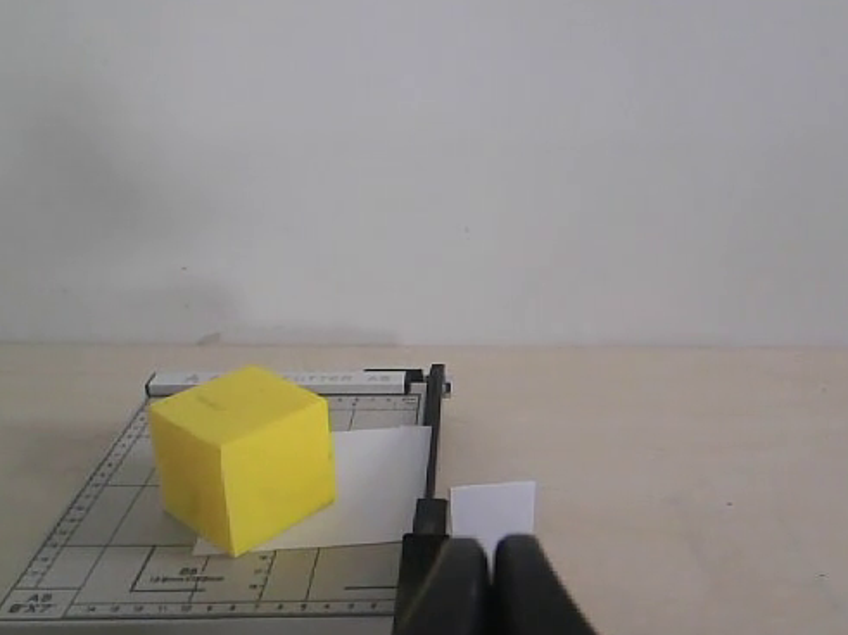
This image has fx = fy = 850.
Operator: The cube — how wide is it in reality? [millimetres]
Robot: 91
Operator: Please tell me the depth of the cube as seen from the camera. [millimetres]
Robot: 385
